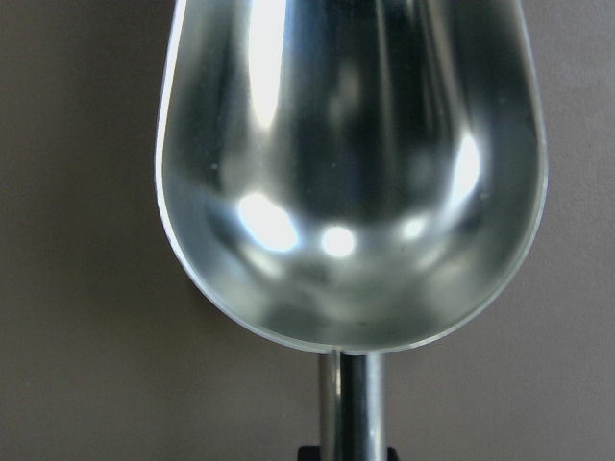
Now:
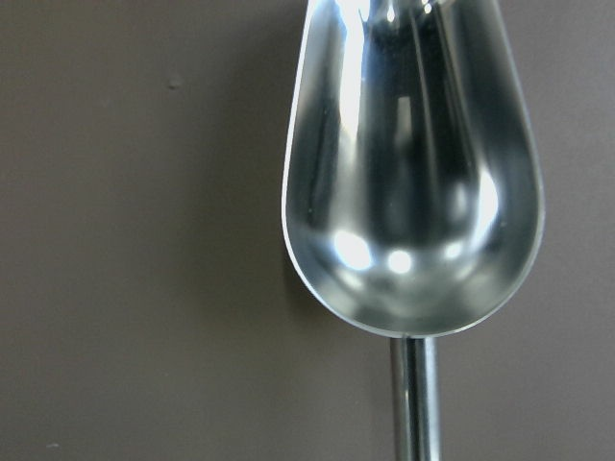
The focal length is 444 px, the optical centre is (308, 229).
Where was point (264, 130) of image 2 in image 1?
[150, 67]
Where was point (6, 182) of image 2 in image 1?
out of view
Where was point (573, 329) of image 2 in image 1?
[542, 328]
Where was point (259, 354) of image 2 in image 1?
[155, 364]
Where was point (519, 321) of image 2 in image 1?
[479, 318]
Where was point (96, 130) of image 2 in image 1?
out of view
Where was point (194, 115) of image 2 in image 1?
[51, 44]
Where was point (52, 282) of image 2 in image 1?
out of view
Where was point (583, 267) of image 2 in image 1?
[558, 253]
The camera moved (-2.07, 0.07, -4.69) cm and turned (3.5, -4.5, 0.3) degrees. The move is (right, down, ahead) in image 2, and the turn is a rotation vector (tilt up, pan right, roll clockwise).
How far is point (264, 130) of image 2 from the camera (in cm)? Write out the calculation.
In image 1: (150, 67)
Lens distortion: small
With the camera's turn undone = (150, 67) rotated by (-3.5, 4.5, -0.3) degrees = (190, 101)
Parallax in x = 190 − 264 = -74 px
Pixels from centre = 190 − 308 = -118 px
Depth = (focal length × move right − pixels from centre × move ahead) ÷ parallax = (444 × (-2.07) − (-118) × (-4.69)) ÷ (-74) = (-919.08 − 553.42) ÷ (-74) = -1472.5 ÷ (-74) = 19.9 cm
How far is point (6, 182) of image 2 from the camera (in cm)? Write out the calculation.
In image 1: out of view, so can't triangulate
Depth by eye ≈ 20.8 cm
